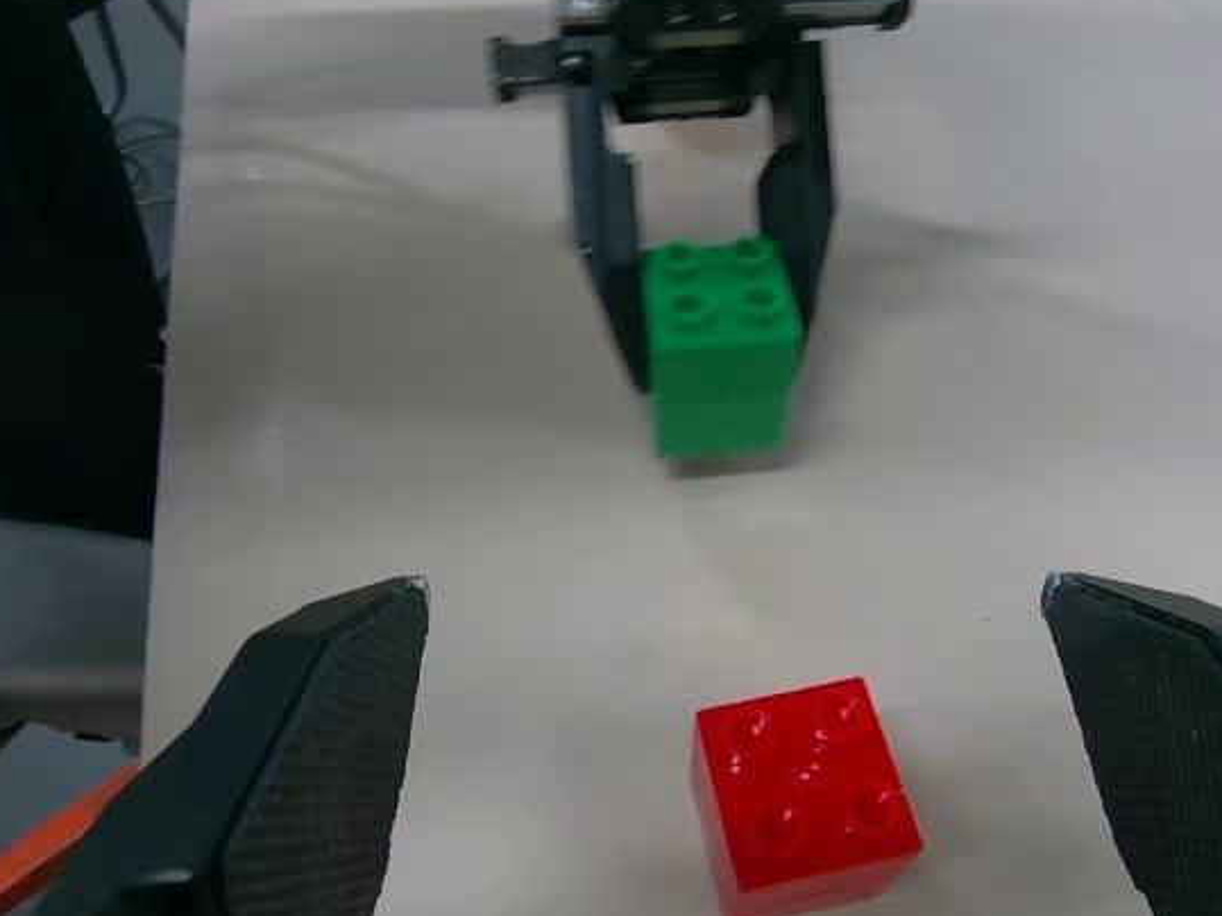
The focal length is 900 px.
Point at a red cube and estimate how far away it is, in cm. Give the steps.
Position in the image: (808, 794)
Opposite edges: (780, 693), (829, 905)
Size in pixels = √((829 - 780)² + (905 - 693)²) = 218 px
Physical size ≈ 3.7 cm
Depth = focal length × physical size / size in pixels = 900 × 3.7 / 218 = 15.3 cm
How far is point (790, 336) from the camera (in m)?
0.180
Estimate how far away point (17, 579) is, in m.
0.381
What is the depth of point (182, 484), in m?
0.217
